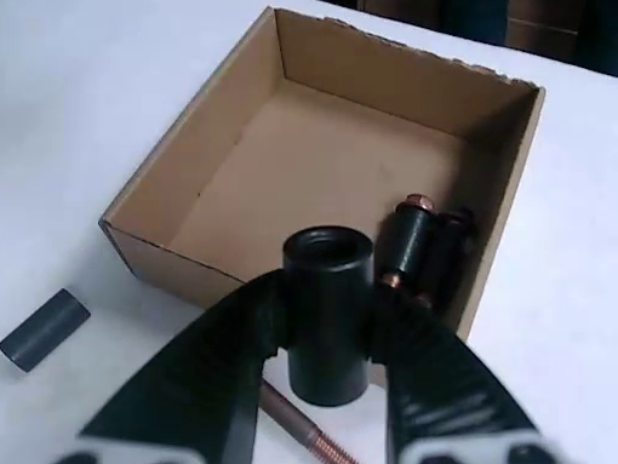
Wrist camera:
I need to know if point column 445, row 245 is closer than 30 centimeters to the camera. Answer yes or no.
yes

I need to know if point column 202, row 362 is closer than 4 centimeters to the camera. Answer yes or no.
no

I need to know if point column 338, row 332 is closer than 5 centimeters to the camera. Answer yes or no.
no

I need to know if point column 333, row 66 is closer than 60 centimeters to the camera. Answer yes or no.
yes

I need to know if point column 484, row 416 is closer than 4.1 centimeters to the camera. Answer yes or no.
no

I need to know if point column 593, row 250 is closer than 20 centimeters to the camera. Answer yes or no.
no

